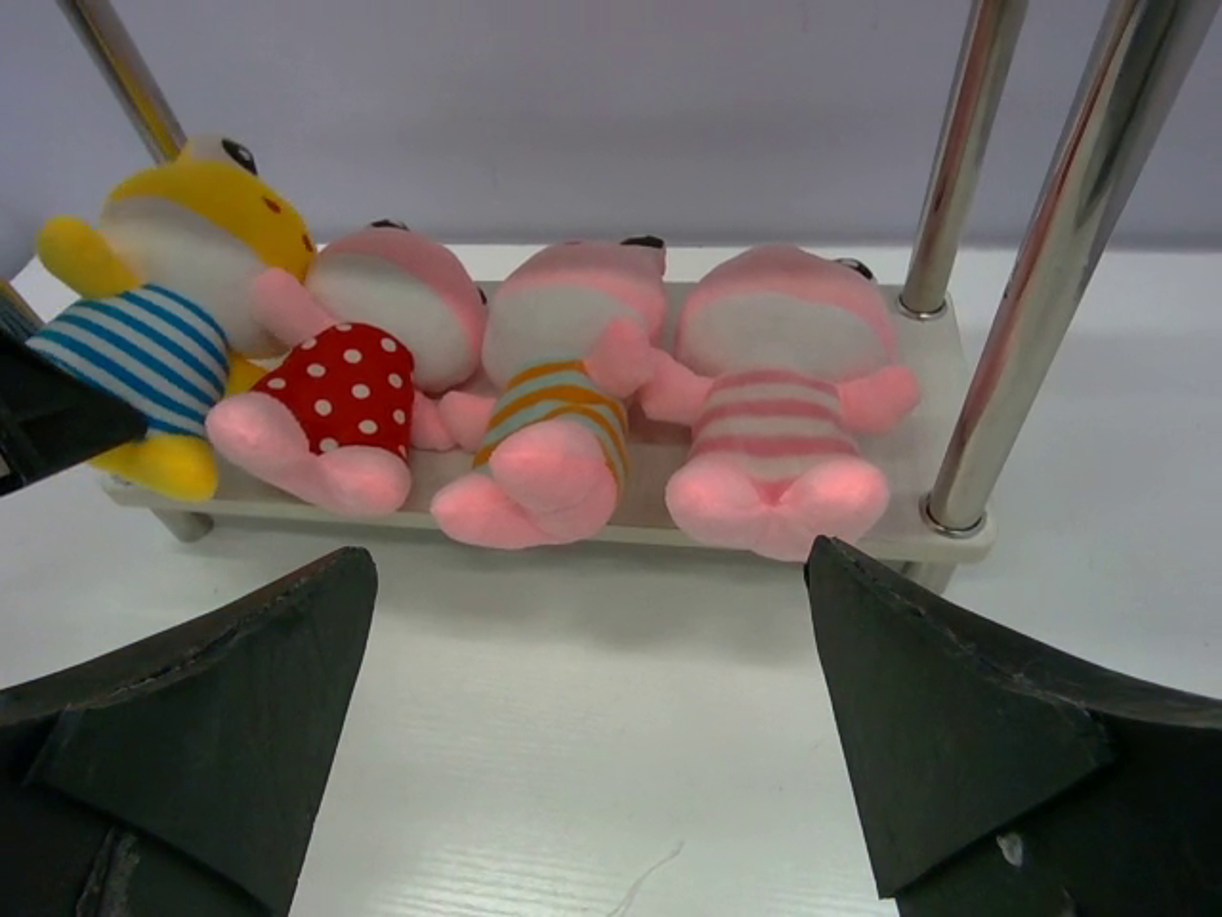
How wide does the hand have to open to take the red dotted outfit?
about 8 centimetres

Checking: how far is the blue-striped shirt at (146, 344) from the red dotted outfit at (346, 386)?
about 9 centimetres

